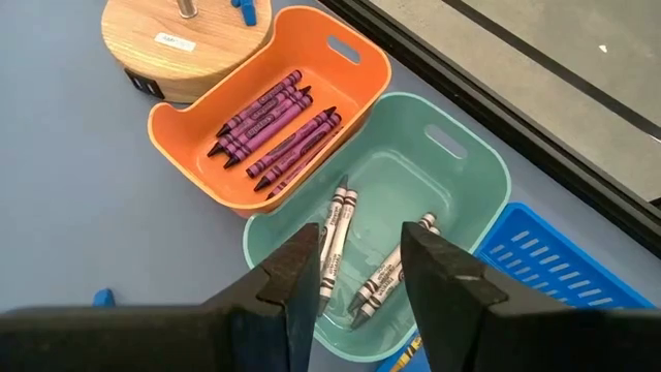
Question: camera to the green tray at (466, 177) distance pls
Use a full sentence.
Answer: In camera coordinates, the green tray at (466, 177) has a depth of 0.237 m.

Question: camera to the surface at (118, 174) distance pls
Use a full sentence.
Answer: In camera coordinates, the surface at (118, 174) has a depth of 0.255 m.

Question: camera to the orange tray at (341, 57) distance pls
Use a full sentence.
Answer: In camera coordinates, the orange tray at (341, 57) has a depth of 0.266 m.

Question: camera to the surface at (67, 140) distance pls
Use a full sentence.
Answer: In camera coordinates, the surface at (67, 140) has a depth of 0.265 m.

